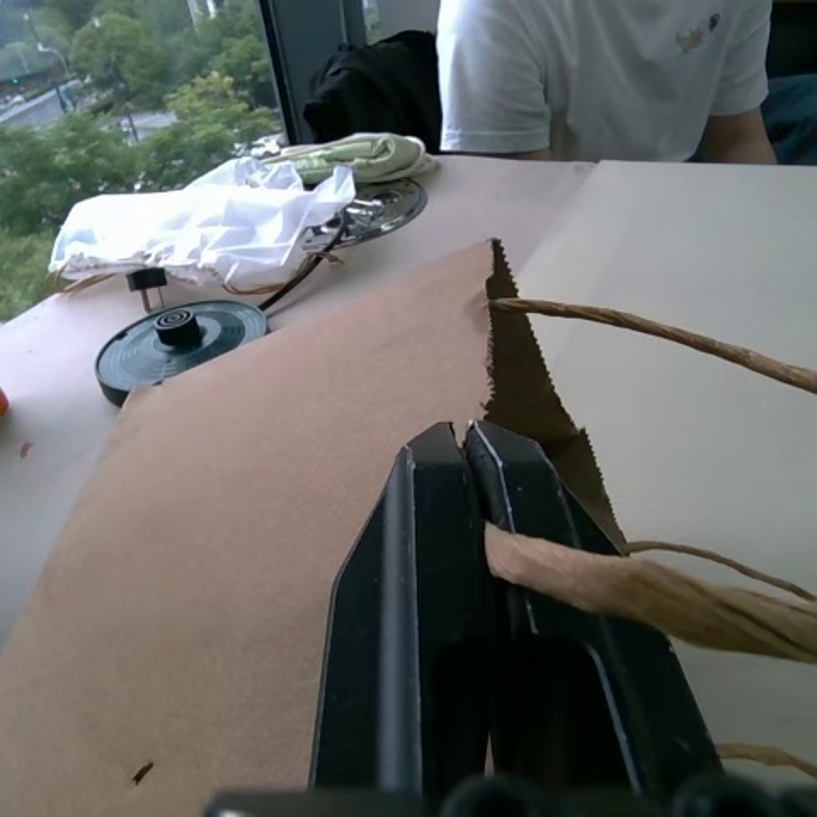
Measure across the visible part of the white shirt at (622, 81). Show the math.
True span: about 44.0 cm
Edges: (439, 81), (766, 81)
Span in the image = 766 - 439 = 327 px
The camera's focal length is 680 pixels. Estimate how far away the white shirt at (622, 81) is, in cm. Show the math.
Distance = focal length * true span / span in the image = 680 * 44.0 / 327 = 91.5 cm
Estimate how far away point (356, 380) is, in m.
0.163
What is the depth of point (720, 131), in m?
0.923
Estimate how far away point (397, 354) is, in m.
0.158
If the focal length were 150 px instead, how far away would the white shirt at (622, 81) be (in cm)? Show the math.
Distance = focal length * true span / span in the image = 150 * 44.0 / 327 = 20.2 cm
